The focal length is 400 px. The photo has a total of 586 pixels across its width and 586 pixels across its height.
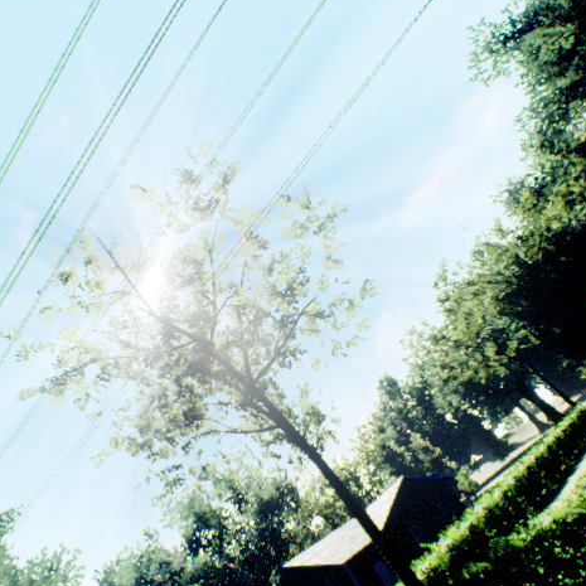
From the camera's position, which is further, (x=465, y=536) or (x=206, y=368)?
(x=465, y=536)

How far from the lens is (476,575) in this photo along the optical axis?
41.9ft

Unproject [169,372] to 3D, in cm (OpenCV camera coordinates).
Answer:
(-628, 404, 1956)

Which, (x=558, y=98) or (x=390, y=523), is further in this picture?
(x=558, y=98)

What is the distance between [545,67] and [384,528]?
143ft

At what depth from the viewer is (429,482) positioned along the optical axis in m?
36.0

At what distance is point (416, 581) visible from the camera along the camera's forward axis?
665 inches

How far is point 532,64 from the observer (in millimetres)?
41848

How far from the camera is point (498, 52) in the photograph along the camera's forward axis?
4315cm

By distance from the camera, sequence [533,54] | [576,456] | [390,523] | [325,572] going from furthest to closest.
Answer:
[533,54], [576,456], [390,523], [325,572]

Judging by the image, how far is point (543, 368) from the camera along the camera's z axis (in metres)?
82.1

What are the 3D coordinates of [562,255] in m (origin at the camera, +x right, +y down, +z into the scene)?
(28.07, -3.77, 45.33)

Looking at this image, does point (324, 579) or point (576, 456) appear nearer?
point (324, 579)

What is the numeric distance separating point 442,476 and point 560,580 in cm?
2848

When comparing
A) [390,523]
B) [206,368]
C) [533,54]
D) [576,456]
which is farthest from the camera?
[533,54]

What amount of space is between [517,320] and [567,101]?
70.6ft

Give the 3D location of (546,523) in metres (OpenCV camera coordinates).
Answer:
(6.39, 5.94, 10.66)

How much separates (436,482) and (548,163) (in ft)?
150

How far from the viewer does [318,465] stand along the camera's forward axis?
1970cm

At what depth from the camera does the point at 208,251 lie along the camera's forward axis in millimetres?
19427

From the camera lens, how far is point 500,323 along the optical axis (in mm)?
51733

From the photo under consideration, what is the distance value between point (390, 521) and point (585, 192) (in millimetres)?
45654

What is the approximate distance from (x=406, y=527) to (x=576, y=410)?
25729 millimetres
